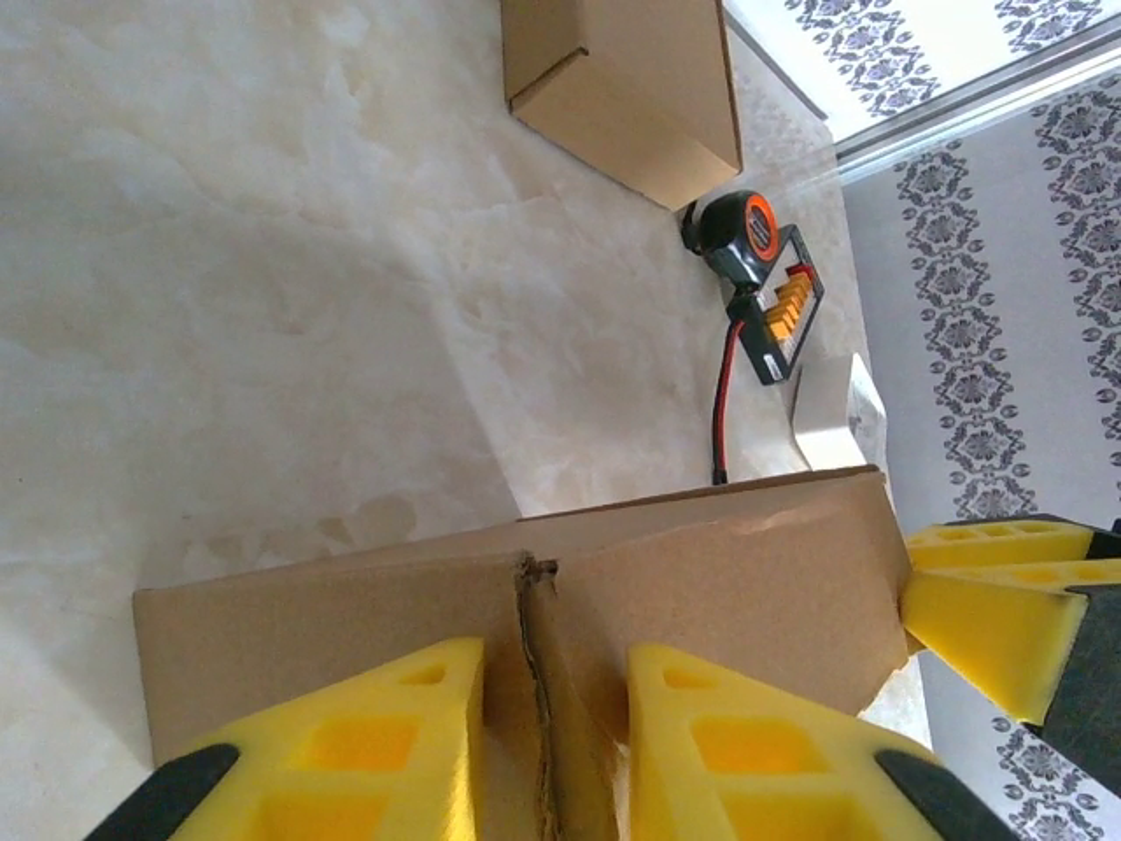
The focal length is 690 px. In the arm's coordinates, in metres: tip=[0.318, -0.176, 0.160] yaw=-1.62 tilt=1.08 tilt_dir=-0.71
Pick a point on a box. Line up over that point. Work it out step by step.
Box: at (736, 580)
Spot straight below the gripper: (554, 677)
Offset right in the image ~ 0.045 m
Offset up in the image ~ 0.016 m
Image right, in the arm's axes = (cos(yaw), sin(yaw)) = (cos(-1.62), sin(-1.62)) = (-0.049, -0.999)
Image up, in the arm's axes = (-sin(yaw), cos(yaw)) = (0.999, -0.049)
Move = offset right * image right + offset up * image up = 0.045 * (-0.049, -0.999) + 0.016 * (0.999, -0.049) = (0.014, -0.046) m
New position = tip + move = (0.318, -0.176) + (0.014, -0.046) = (0.332, -0.222) m
Distance to move = sqrt(0.014**2 + (-0.046)**2) = 0.048 m
Lined up already (within 0.02 m)? 0.048 >= 0.02, so no
